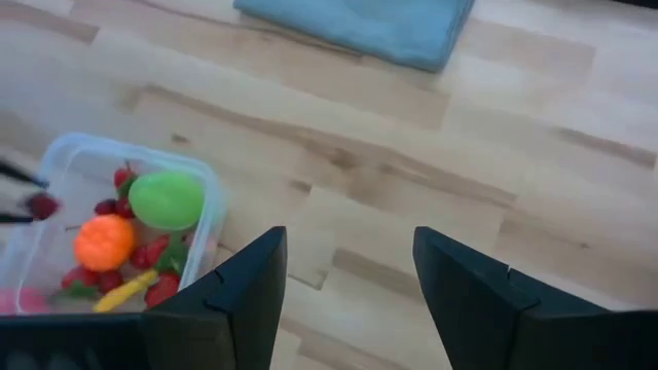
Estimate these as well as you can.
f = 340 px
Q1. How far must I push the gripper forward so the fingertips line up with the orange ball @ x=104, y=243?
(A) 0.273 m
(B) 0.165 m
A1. (B)

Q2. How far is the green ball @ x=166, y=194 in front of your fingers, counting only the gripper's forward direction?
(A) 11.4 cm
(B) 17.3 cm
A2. (B)

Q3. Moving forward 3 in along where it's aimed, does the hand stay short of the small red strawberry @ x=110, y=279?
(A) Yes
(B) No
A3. (A)

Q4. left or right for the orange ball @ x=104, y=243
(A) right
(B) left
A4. (B)

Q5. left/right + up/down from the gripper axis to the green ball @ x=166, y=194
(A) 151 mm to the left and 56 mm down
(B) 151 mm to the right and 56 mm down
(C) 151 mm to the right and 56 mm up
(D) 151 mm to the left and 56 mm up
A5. (A)

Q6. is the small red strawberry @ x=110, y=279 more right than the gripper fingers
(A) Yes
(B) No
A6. (B)

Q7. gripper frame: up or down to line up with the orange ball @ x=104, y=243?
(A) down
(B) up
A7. (A)

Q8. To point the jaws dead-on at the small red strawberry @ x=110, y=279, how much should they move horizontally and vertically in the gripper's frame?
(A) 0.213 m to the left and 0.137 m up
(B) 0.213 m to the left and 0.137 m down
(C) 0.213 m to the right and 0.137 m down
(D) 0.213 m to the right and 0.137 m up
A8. (B)

